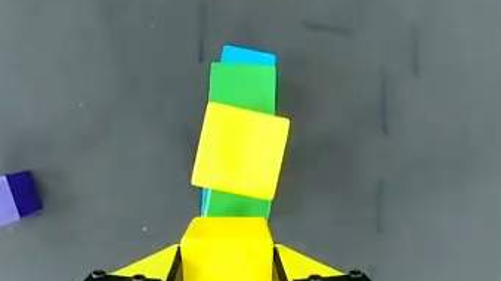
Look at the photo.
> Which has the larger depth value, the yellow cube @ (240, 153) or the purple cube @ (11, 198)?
purple cube
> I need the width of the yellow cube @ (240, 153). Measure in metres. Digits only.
0.029
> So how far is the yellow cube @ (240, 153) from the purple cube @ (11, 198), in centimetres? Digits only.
15.2
